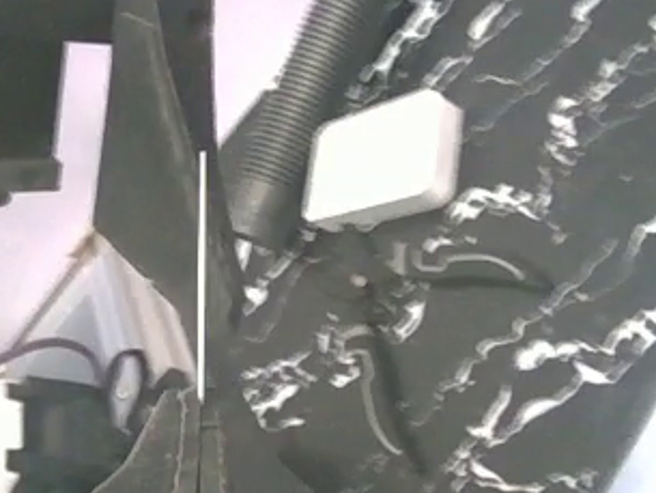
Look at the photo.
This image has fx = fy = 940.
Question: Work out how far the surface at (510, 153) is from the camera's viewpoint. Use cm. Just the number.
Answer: 55.0

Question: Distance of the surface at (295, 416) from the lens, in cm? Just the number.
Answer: 59.7

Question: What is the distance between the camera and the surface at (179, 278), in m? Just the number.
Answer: 0.223

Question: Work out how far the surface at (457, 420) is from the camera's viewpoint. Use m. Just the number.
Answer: 0.510

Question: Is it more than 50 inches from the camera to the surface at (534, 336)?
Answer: no

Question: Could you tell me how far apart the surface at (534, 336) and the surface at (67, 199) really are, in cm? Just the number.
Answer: 49.0

